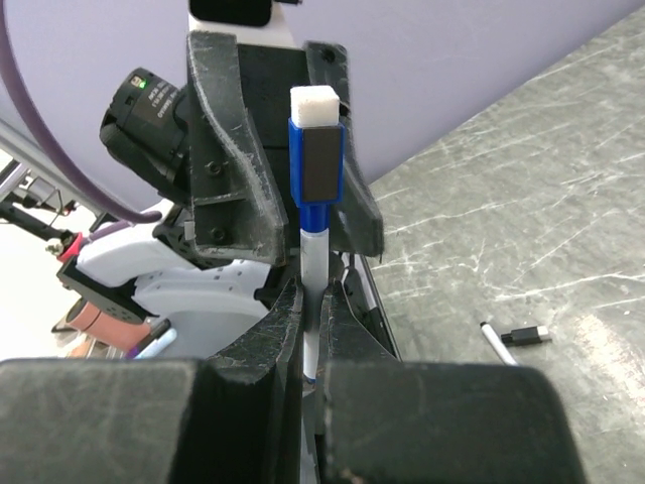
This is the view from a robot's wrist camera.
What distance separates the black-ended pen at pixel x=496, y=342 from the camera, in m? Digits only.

0.377

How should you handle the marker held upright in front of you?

Grip its slim barrel gently but firmly, and keep it steady so it doesn't slip or get crushed.

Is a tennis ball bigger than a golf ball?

Yes, a tennis ball is bigger than a golf ball.

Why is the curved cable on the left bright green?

The curved cable on the left is actually purple, not bright green.

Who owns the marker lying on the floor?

Can't tell from the photo.

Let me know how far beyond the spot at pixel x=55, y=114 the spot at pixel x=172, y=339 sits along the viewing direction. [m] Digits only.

0.169

